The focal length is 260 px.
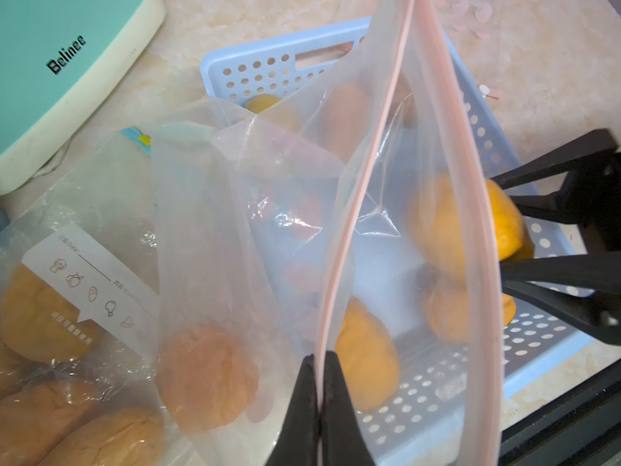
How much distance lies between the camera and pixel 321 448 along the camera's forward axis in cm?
6.9

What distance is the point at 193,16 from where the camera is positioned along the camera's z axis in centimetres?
33.6

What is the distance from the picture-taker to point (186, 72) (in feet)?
1.038

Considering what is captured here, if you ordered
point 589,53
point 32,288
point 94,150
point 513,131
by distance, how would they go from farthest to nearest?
point 589,53 → point 513,131 → point 94,150 → point 32,288

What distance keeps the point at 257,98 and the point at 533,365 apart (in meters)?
0.326

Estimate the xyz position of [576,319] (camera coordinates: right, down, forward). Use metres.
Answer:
(0.153, 0.046, 0.147)

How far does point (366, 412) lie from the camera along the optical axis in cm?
21.4

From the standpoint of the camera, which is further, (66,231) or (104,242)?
(104,242)

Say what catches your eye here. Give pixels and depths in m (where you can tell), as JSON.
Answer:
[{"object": "pink zipper strip", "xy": [364, 181]}, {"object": "mint toaster", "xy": [21, 80], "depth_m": 0.222}, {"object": "table", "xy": [545, 61], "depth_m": 0.393}]

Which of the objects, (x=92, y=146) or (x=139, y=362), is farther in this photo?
(x=92, y=146)

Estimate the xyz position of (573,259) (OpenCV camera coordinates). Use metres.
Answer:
(0.134, 0.012, 0.130)

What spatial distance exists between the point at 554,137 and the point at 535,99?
2.40 inches

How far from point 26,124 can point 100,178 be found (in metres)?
0.065

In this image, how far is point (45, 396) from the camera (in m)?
0.194

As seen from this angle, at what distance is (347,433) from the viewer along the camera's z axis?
0.064 meters

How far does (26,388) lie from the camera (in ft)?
0.646

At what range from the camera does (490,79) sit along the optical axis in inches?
14.59

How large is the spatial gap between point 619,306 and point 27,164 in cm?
45.4
